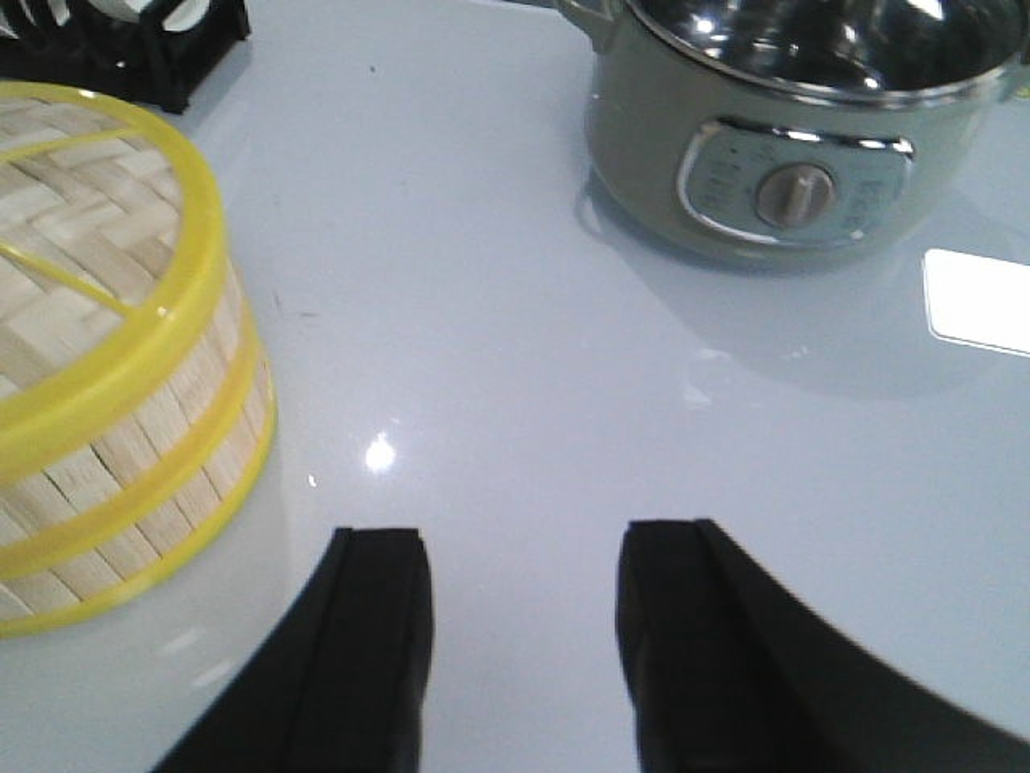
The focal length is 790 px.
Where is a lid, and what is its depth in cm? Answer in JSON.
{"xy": [866, 49], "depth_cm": 50.8}
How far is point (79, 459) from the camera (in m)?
0.292
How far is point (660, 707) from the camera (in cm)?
8.0
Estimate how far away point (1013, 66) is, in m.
0.425
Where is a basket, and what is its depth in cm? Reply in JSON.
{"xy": [137, 409], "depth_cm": 30.0}
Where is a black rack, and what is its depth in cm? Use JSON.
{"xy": [131, 60], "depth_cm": 57.8}
